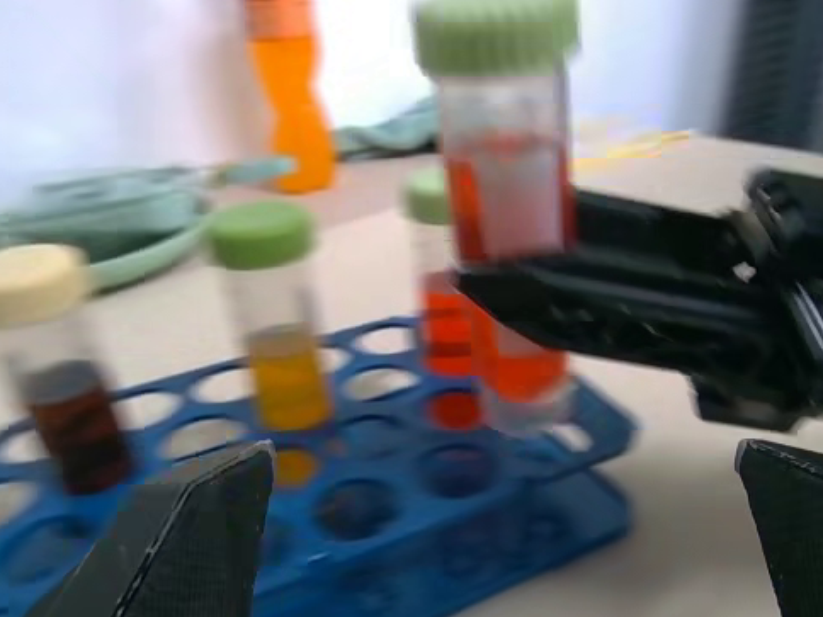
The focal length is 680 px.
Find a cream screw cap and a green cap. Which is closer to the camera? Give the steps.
Cream screw cap: at (26, 284), depth ~ 18.2 cm
Green cap: at (468, 36), depth ~ 13.1 cm
Comparison: 13.1 < 18.2
Closer: green cap
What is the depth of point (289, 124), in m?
0.611
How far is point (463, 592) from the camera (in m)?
0.226
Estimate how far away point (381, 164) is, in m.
0.707
